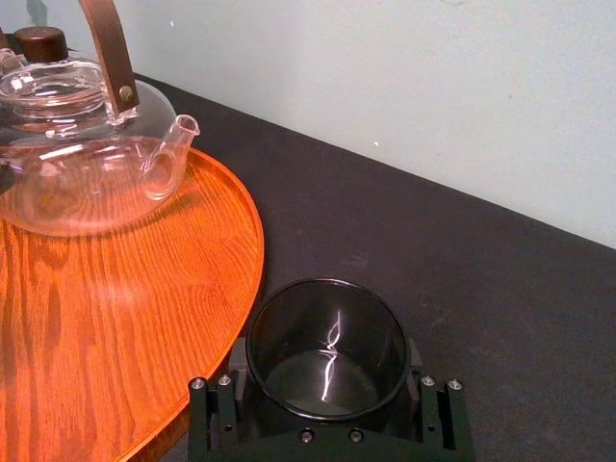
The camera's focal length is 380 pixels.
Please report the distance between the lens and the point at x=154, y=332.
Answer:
Around 218 mm.
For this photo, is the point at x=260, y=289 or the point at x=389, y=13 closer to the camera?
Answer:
The point at x=260, y=289.
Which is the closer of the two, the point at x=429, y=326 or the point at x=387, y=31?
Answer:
That would be the point at x=429, y=326.
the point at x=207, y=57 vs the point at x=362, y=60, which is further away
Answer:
The point at x=207, y=57 is further away.
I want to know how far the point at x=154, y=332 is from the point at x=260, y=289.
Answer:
Just about 66 mm.
